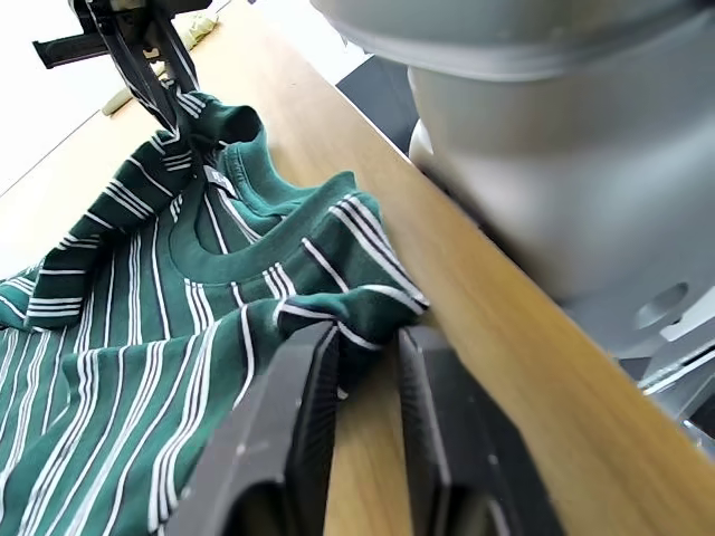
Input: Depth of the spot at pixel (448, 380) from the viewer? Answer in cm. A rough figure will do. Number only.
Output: 7
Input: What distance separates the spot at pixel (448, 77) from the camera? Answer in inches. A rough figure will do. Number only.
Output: 3
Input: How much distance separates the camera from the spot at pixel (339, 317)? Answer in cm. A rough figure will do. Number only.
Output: 10
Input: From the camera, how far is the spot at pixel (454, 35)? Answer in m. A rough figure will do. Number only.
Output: 0.06
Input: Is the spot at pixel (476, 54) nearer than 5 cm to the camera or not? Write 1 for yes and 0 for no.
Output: 0
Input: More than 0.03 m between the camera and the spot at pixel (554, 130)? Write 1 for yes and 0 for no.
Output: 1
